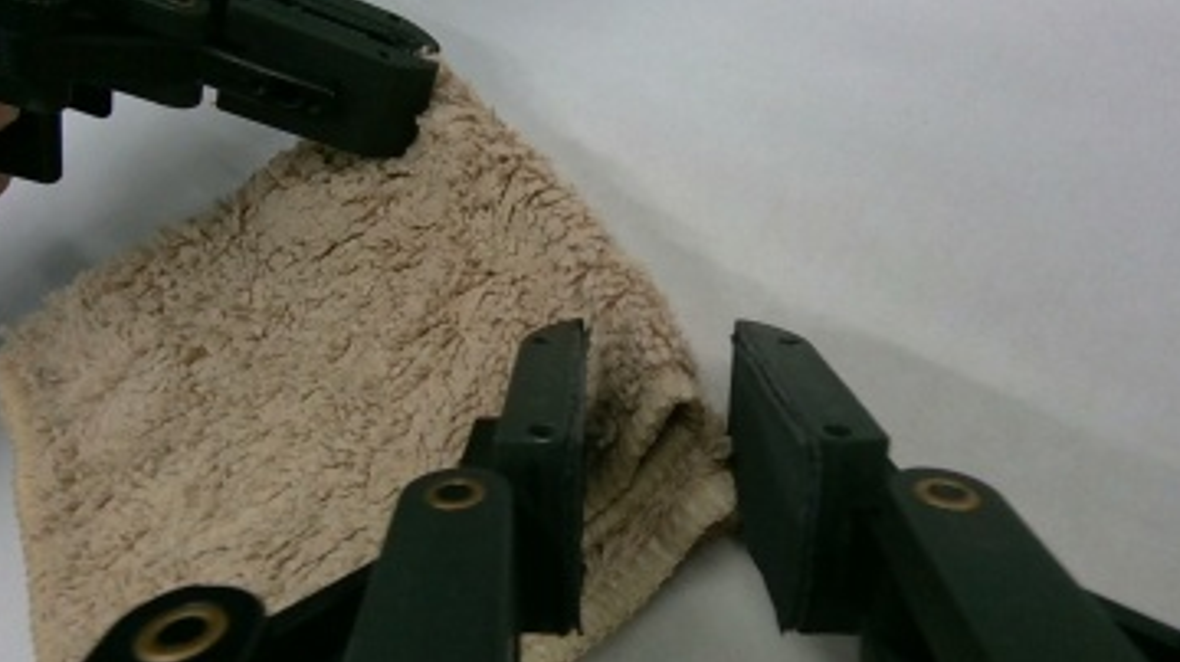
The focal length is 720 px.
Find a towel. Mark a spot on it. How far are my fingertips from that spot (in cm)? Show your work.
Where the fingertips would meet: pixel (654, 375), depth ~ 11.2 cm
Towel: pixel (313, 371), depth ~ 13.0 cm
Forward = object depth - fingertip depth = 13.0 - 11.2 = 1.8 cm
Right of the fingertips ~ -6.1 cm
Down from the fingertips ~ 0.0 cm
Distance = sqrt(forward**2 + right**2 + down**2) = sqrt(1.8**2 + (-6.1)**2 + 0.0**2) = 6.4 cm
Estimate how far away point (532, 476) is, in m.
0.070
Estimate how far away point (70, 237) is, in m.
0.214
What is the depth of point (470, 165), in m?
0.141
